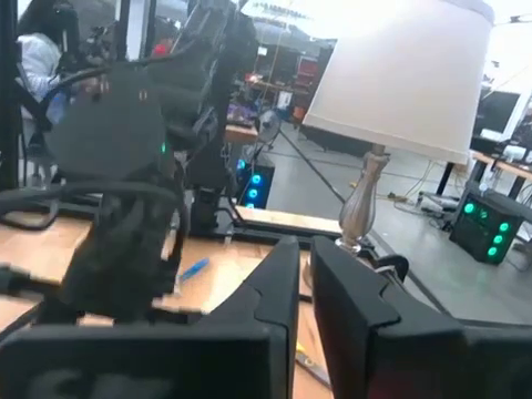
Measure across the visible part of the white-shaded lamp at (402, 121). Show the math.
Actual span ≈ 23.1 cm
Endpoints: (311, 104), (470, 135)
Span in the image = √((470 - 311)² + (135 - 104)²) = 162 px
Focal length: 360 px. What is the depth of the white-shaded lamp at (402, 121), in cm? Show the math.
Depth = focal length × actual span / span in the image = 360 × 23.1 / 162 = 51.3 cm
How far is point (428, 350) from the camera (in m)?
0.045
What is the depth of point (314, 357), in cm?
47.6
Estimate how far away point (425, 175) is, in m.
5.181
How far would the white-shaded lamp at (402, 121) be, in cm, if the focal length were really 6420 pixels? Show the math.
Depth = focal length × actual span / span in the image = 6420 × 23.1 / 162 = 915.4 cm
